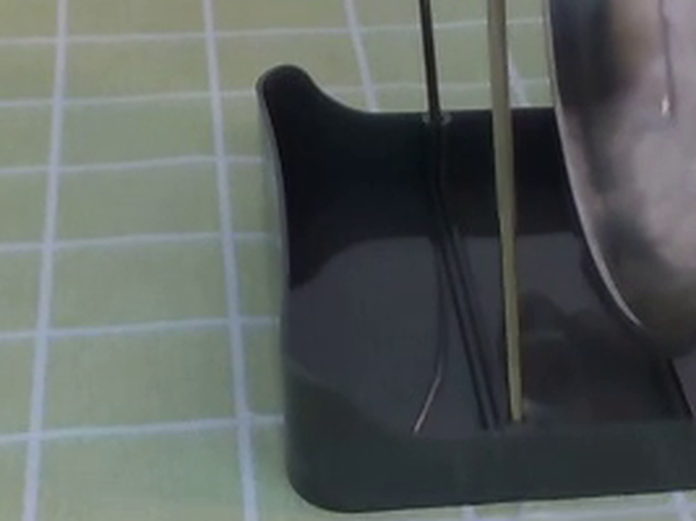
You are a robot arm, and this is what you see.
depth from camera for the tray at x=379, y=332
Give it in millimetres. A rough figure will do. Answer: 424
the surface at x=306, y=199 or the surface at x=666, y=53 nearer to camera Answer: surface at x=666, y=53
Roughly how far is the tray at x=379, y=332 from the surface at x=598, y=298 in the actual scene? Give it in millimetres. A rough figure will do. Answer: 64
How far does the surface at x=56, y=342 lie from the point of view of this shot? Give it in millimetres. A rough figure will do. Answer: 417
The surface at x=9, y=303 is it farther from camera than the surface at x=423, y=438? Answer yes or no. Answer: yes
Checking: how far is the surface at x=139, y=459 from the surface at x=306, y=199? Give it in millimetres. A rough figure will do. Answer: 120
